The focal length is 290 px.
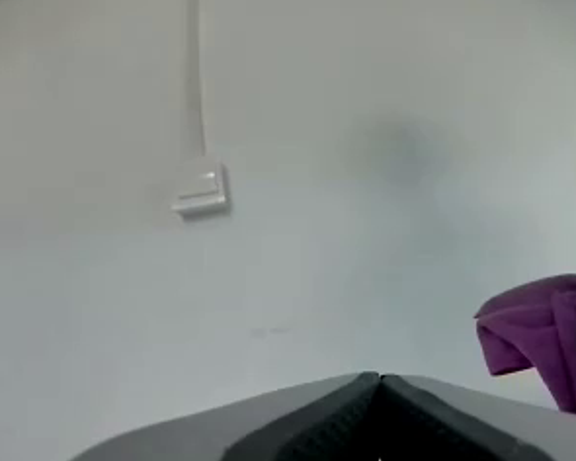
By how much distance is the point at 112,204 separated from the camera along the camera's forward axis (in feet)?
1.75

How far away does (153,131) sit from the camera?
0.56 meters

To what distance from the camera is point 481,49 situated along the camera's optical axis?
65.5 cm

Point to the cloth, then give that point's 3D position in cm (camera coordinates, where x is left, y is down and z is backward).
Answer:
(551, 333), at (-17.9, 7.6, -14.5)

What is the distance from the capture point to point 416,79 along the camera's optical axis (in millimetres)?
615

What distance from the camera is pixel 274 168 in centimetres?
55.8

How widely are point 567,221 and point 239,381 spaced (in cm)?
91.3

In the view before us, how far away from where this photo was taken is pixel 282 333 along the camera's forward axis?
51.0 cm

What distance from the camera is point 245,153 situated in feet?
1.84

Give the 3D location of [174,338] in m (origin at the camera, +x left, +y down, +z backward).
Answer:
(0.200, 0.183, -0.502)

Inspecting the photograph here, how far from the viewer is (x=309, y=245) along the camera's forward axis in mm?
538

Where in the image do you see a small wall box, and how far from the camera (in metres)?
[202, 194], 0.500 metres

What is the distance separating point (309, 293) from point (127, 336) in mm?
329

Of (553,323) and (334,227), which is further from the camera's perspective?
(334,227)

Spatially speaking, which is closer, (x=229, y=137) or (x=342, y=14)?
(x=229, y=137)

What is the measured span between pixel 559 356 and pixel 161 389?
0.57m

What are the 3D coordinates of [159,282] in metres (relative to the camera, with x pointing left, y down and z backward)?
(0.226, 0.088, -0.517)

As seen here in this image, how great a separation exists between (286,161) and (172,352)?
0.40m

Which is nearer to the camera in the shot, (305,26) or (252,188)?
(252,188)
